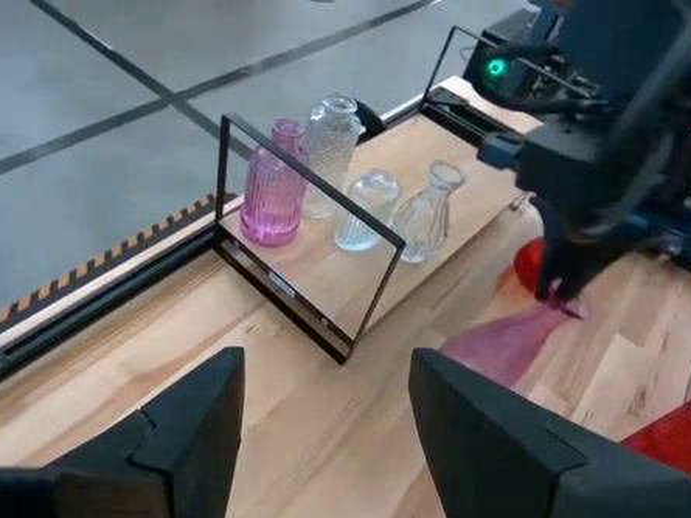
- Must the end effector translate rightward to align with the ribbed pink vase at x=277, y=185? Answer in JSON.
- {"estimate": false}
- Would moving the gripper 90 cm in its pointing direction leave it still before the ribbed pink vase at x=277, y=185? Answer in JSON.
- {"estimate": false}
